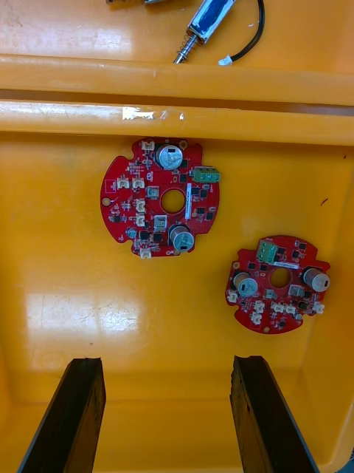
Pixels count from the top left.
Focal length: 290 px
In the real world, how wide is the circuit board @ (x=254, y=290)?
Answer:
83 millimeters
